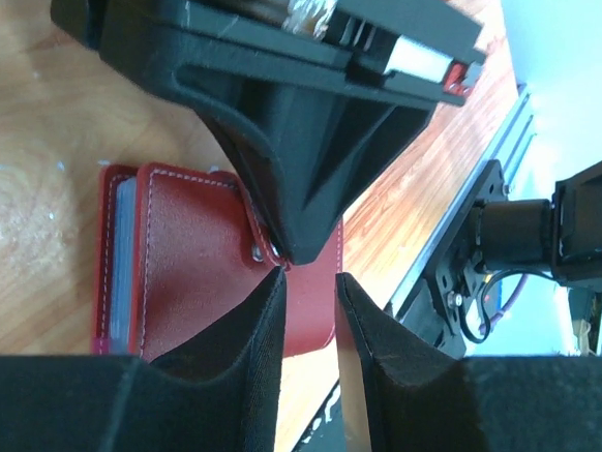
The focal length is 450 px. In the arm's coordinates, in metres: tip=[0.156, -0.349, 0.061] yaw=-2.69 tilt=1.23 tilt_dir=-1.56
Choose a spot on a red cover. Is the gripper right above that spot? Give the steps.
Red cover: at (200, 231)
Where the gripper would land: (211, 280)
Gap right in the picture ≈ -0.026 m
Gap up in the picture ≈ 0.016 m
Picture right, in the arm's axes = (cos(yaw), sin(yaw)) = (cos(-2.69), sin(-2.69)) = (-0.900, -0.436)
Picture up, in the arm's axes = (-sin(yaw), cos(yaw)) = (0.436, -0.900)
Move = gap right · picture right + gap up · picture up = -0.026 · (-0.900, -0.436) + 0.016 · (0.436, -0.900) = (0.030, -0.003) m
Goal = tip + move = (0.156, -0.349) + (0.030, -0.003) = (0.186, -0.352) m
Length of the move = √(0.030² + (-0.003)²) = 0.030 m
Lined up (within 0.02 m)? 0.030 ≥ 0.02, so no
